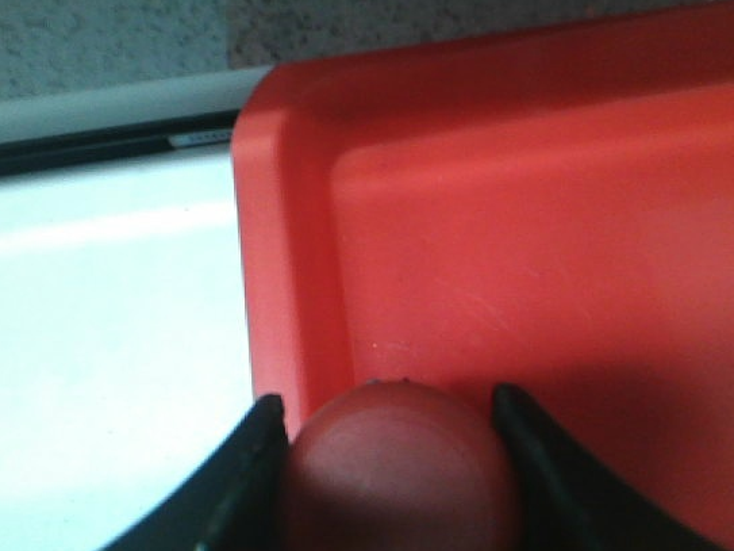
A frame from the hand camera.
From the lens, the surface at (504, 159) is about 21.1 cm away.
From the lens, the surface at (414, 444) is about 9.0 cm away.
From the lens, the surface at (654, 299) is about 19.4 cm away.
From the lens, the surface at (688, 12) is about 18.1 cm away.
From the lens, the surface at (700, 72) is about 20.4 cm away.
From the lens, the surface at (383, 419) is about 9.2 cm away.
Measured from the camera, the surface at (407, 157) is 21.2 cm away.
